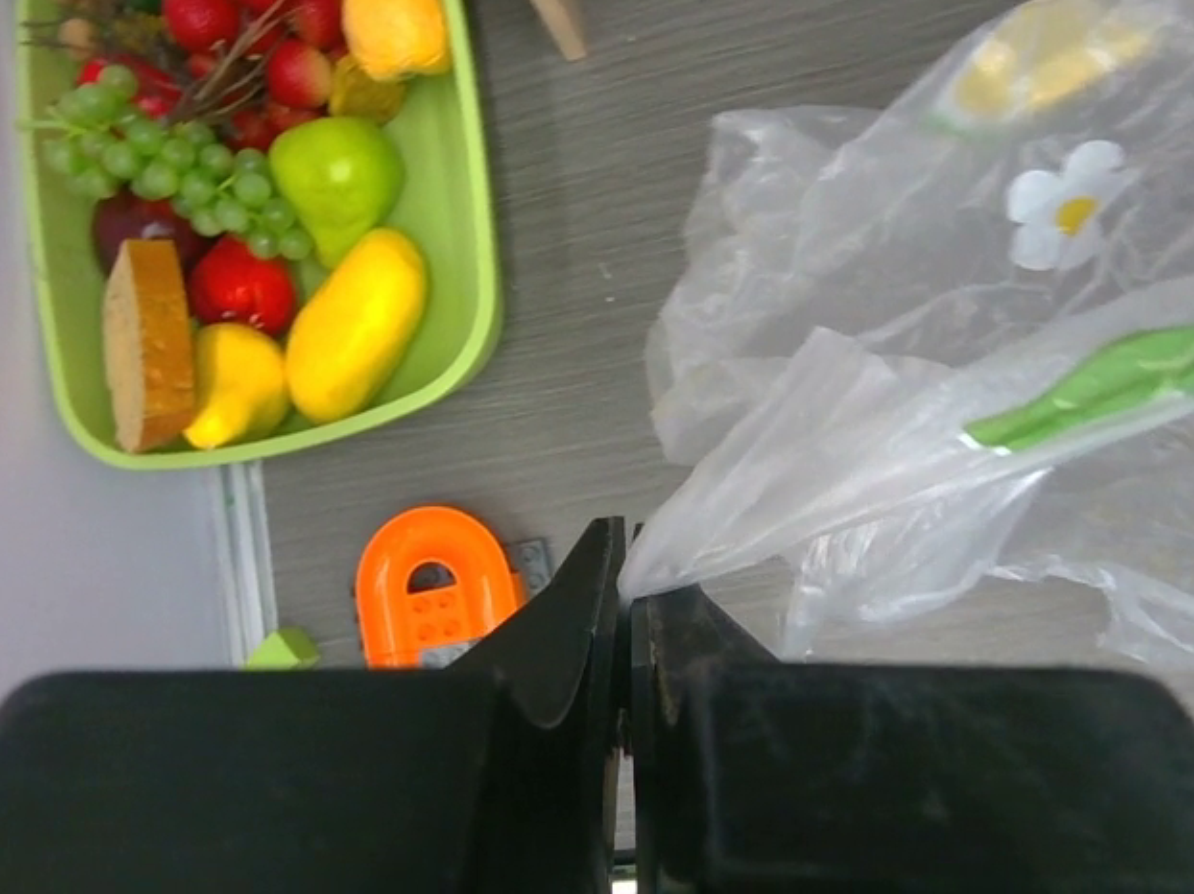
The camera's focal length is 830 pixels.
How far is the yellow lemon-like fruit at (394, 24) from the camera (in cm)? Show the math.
True size ~ 5.5 cm
Opposite edges: (344, 32), (445, 17)
Apparent size = sqrt((445 - 344)**2 + (32 - 17)**2) = 102 px
Distance from the camera = focal length * true size / apparent size = 830 * 5.5 / 102 = 44.8 cm
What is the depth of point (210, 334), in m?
0.473
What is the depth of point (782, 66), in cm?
48.6
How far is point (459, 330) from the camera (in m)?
0.504
